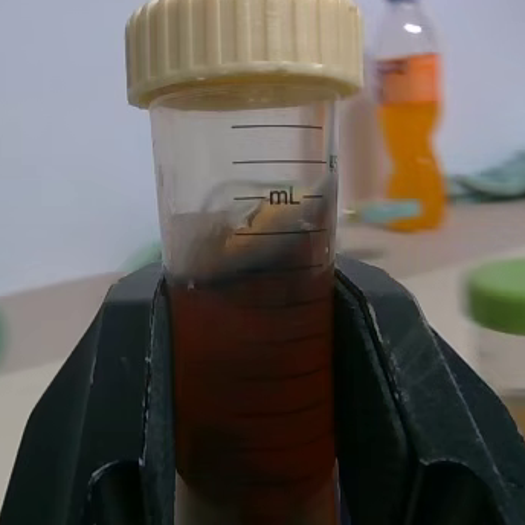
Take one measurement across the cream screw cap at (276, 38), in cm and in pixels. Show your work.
Real size ≈ 3.1 cm
Edges: (127, 48), (360, 33)
Size in pixels = √((360 − 127)² + (48 − 33)²) = 233 px
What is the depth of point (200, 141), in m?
0.08
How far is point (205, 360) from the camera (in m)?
0.08
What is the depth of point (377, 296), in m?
0.08
